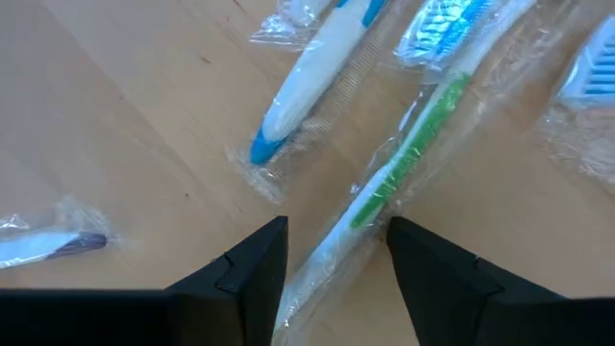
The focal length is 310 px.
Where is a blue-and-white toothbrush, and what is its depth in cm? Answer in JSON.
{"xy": [307, 86], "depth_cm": 9.6}
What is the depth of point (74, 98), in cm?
11.5
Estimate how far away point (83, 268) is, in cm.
11.7
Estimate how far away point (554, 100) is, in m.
0.091
